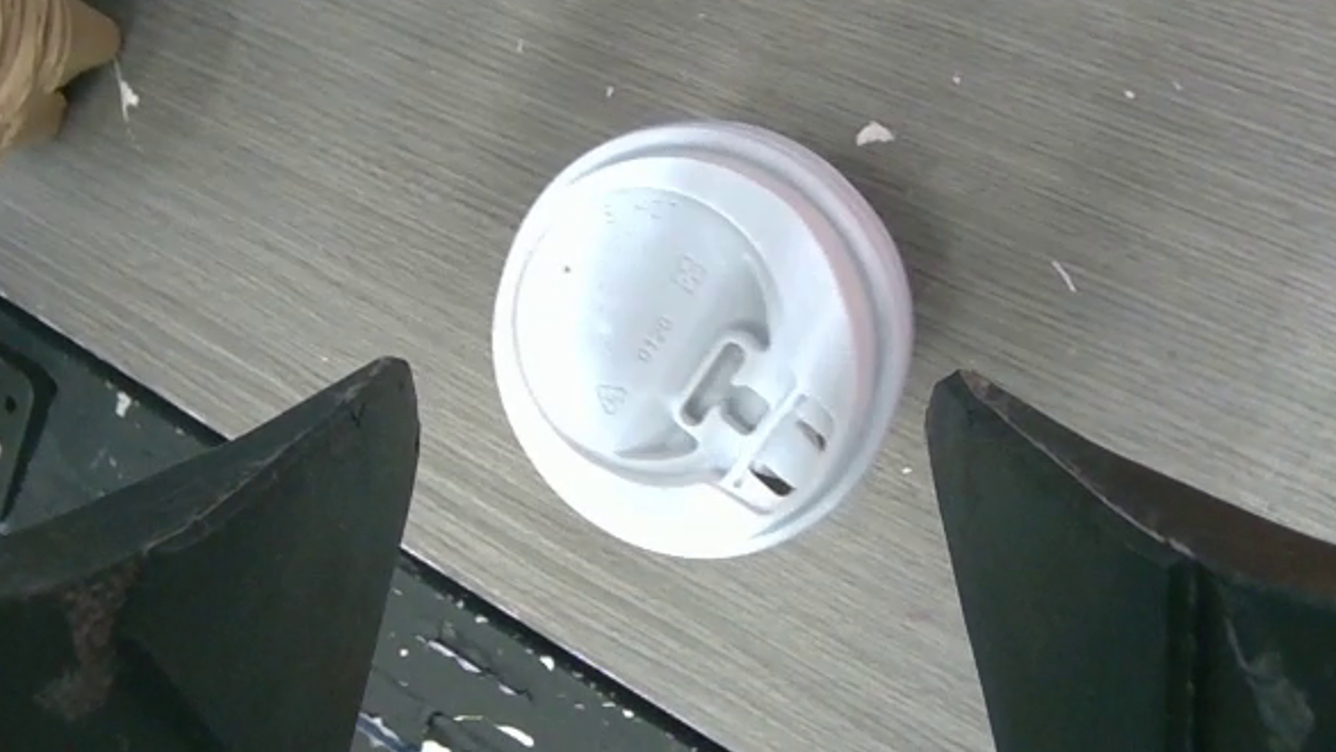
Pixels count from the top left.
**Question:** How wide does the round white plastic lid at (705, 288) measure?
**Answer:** 8.4 centimetres.

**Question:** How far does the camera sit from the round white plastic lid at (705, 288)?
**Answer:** 18.9 centimetres.

